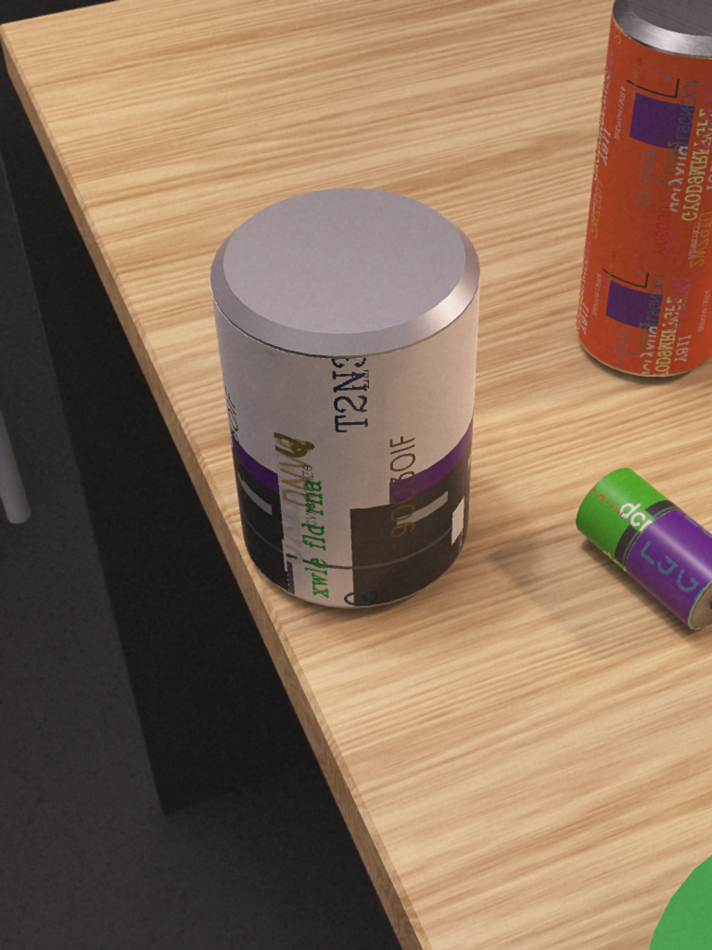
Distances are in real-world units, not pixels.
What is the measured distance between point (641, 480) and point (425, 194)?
8.16 inches

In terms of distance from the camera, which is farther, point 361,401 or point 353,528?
point 353,528

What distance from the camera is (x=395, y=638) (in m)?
0.413

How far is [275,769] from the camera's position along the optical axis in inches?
53.70

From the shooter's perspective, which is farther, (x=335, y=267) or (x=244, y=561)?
(x=244, y=561)

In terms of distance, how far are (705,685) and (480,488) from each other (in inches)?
4.02

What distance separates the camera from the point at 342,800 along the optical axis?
1.292 ft

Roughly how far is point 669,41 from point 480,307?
14.7cm

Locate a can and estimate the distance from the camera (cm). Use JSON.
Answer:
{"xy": [349, 391], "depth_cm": 35.2}

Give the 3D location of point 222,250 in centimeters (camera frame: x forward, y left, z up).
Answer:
(37.2, 3.7, 6.2)

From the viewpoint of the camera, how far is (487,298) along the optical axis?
1.734 feet

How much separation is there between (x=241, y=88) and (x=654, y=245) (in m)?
0.274

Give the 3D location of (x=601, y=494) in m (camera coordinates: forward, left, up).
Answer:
(0.420, -0.076, -0.006)

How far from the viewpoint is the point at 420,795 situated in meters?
0.374

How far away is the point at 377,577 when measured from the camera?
0.407m

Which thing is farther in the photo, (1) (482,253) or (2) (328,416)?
(1) (482,253)

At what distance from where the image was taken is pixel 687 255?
1.474 feet

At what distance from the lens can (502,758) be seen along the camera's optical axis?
0.382 meters
